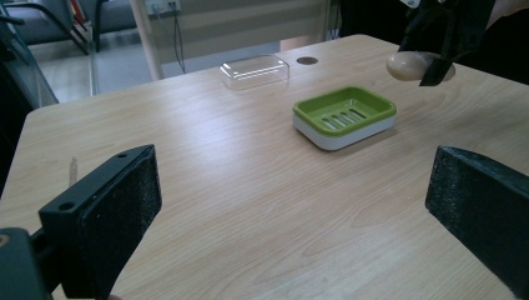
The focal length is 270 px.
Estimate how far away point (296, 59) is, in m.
0.616
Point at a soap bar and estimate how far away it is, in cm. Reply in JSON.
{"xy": [412, 64], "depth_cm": 34.7}
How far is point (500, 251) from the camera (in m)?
0.071
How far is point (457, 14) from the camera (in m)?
0.295
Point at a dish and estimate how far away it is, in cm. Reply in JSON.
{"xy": [344, 115], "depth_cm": 39.8}
